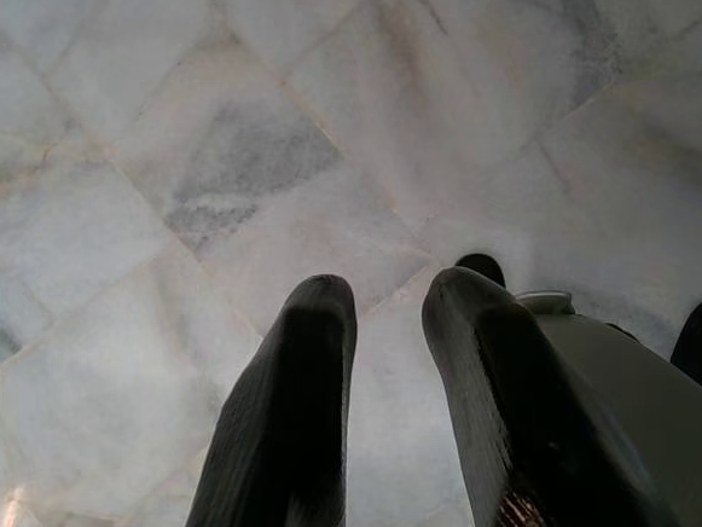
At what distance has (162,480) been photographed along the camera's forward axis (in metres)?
0.741

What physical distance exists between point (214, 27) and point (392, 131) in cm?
29.5

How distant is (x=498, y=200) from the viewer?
644 mm

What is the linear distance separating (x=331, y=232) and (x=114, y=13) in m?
0.456

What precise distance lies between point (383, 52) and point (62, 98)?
48.4cm

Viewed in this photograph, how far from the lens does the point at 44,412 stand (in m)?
0.766

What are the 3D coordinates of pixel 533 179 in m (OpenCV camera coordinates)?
(0.238, -0.109, 0.637)

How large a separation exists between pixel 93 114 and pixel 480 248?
0.593 metres

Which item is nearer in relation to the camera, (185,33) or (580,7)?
(580,7)

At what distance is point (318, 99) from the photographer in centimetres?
67.4

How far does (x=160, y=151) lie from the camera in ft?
2.337

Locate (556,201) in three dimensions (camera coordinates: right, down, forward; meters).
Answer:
(0.267, -0.081, 0.634)

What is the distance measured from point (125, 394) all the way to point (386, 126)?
0.550m

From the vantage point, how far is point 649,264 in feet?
2.032

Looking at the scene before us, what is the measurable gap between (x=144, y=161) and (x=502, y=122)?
0.507 metres

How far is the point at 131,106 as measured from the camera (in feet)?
2.349

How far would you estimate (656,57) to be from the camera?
61.1 cm

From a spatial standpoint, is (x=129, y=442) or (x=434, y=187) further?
(x=129, y=442)

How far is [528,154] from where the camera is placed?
2.089ft

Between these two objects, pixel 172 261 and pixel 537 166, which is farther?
pixel 172 261

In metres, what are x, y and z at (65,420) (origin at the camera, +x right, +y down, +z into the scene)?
(-0.439, 0.241, 0.761)
